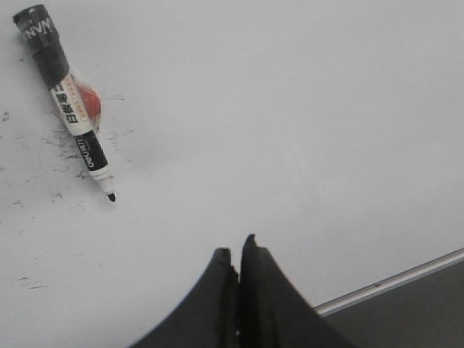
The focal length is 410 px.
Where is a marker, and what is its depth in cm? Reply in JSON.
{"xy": [77, 101], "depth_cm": 27.7}
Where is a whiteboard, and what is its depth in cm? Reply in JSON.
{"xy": [337, 131], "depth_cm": 36.6}
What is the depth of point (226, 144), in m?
0.343
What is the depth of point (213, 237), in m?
0.376
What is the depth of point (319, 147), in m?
0.368
